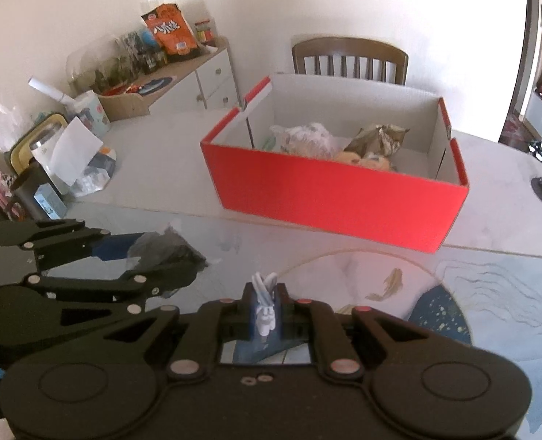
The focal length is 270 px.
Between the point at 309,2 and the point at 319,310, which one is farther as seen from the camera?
the point at 309,2

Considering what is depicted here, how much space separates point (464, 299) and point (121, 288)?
326 mm

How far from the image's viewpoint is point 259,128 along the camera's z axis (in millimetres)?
409

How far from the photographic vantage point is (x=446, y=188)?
20.6 centimetres

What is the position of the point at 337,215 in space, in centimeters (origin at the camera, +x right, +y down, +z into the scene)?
(7.3, -0.6, 29.4)

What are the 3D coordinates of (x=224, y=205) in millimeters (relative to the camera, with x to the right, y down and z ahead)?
(-63, -20, 361)

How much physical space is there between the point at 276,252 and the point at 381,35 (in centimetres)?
99.9

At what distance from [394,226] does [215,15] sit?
1153mm

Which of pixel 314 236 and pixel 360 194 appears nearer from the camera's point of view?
pixel 360 194

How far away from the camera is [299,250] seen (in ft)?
1.026

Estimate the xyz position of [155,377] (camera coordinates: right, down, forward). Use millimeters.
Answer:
(-27, 36, 50)

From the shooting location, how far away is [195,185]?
0.413m

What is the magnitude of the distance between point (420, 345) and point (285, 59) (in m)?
1.207

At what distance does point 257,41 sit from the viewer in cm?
97.7

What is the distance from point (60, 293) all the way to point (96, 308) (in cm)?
2.5

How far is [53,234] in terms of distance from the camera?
15.6cm

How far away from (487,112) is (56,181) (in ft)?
5.007

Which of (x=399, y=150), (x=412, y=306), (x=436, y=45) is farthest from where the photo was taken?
(x=436, y=45)

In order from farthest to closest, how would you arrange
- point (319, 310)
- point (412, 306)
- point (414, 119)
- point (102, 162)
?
1. point (102, 162)
2. point (414, 119)
3. point (412, 306)
4. point (319, 310)

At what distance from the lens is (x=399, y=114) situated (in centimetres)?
36.1

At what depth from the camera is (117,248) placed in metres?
0.179

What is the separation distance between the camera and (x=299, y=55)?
929 mm

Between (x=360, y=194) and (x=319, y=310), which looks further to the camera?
(x=360, y=194)
